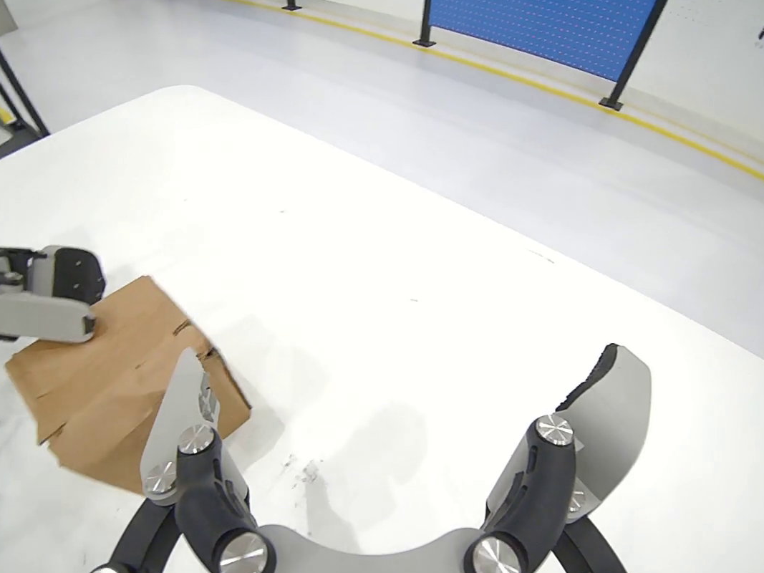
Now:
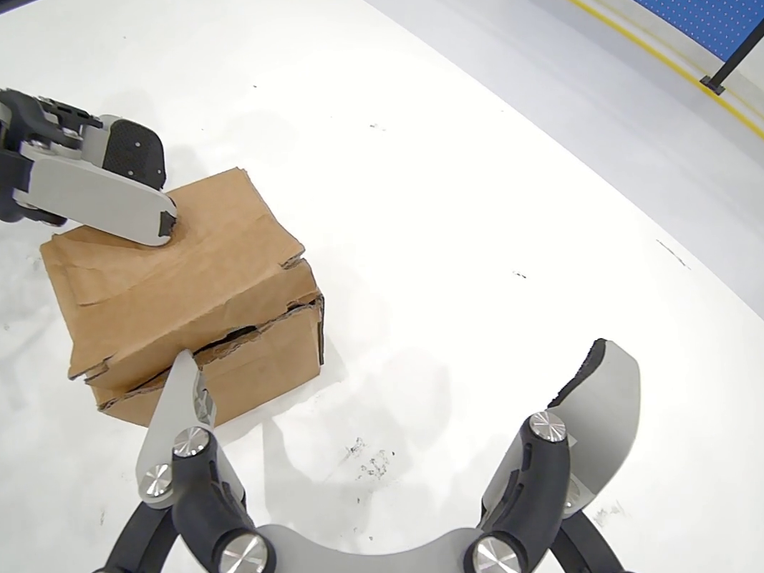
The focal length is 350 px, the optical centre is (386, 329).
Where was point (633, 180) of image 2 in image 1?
[561, 201]
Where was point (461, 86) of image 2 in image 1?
[351, 166]
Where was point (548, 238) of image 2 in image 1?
[437, 269]
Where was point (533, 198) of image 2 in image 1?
[420, 241]
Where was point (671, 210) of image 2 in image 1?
[602, 218]
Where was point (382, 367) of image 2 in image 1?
[302, 405]
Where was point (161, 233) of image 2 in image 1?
[86, 331]
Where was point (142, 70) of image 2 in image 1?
[84, 208]
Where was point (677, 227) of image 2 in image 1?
[611, 231]
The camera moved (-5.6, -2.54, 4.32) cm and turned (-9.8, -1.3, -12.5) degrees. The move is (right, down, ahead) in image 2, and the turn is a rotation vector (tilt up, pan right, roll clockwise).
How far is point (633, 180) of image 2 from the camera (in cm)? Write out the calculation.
In image 1: (561, 201)
Lens distortion: too large to triangulate
Depth ≈ 131.2 cm
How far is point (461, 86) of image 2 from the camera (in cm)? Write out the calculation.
In image 1: (351, 166)
Lens distortion: too large to triangulate
Depth ≈ 32.9 cm
